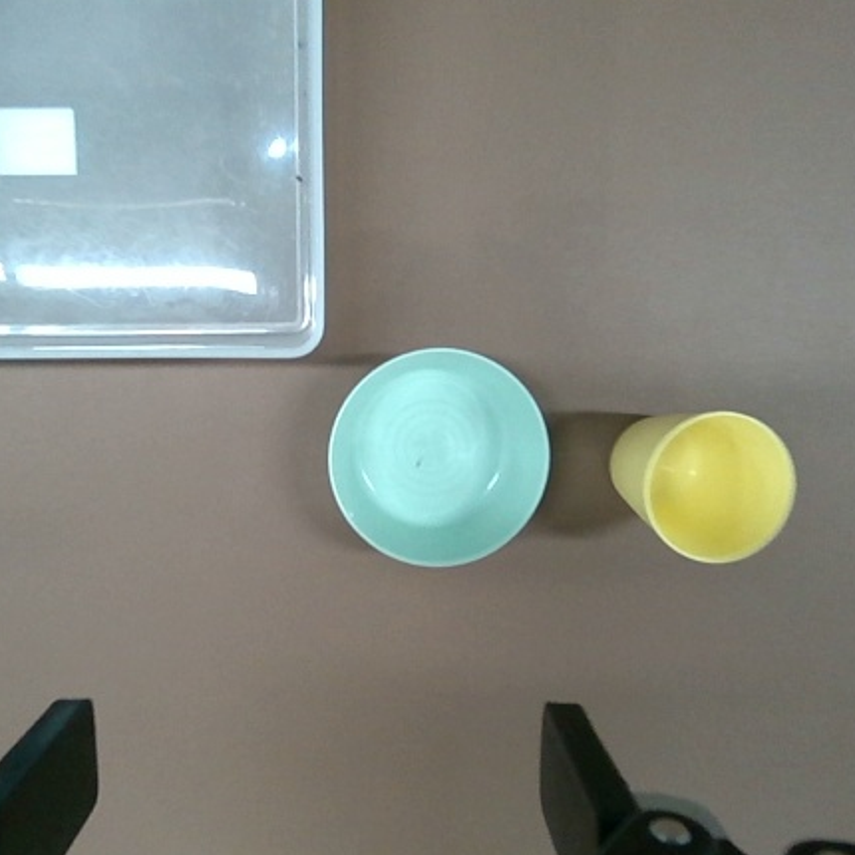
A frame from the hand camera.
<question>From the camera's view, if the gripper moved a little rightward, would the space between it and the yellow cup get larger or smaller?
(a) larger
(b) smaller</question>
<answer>(b) smaller</answer>
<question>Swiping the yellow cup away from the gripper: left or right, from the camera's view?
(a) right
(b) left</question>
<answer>(a) right</answer>
